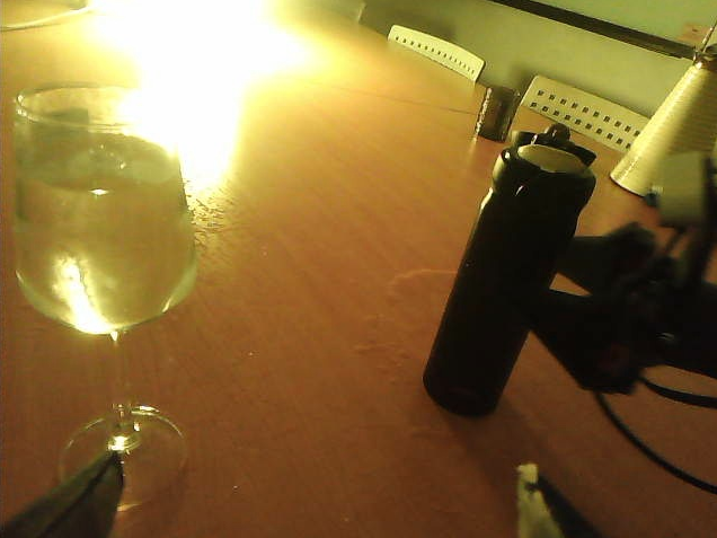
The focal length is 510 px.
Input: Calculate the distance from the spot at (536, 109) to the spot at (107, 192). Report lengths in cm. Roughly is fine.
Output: 139 cm
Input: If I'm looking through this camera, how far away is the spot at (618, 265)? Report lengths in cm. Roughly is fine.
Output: 36 cm
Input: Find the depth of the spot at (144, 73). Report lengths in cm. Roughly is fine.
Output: 99 cm
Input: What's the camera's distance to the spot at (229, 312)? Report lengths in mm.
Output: 458 mm
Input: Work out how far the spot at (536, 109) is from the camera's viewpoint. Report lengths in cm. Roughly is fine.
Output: 140 cm
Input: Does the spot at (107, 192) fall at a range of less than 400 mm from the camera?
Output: yep
